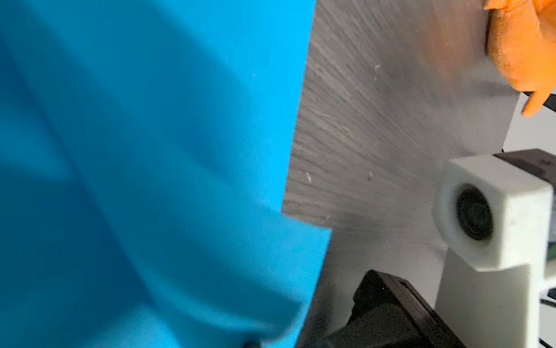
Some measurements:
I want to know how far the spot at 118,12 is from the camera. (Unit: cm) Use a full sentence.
The depth of the spot at 118,12 is 6.8 centimeters.
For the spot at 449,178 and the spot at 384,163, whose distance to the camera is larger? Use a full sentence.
From the camera's viewpoint, the farther of the spot at 449,178 and the spot at 384,163 is the spot at 384,163.
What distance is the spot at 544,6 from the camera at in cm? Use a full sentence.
Measured from the camera, the spot at 544,6 is 33.5 centimeters away.
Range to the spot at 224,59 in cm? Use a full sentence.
In camera coordinates, the spot at 224,59 has a depth of 8.8 centimeters.
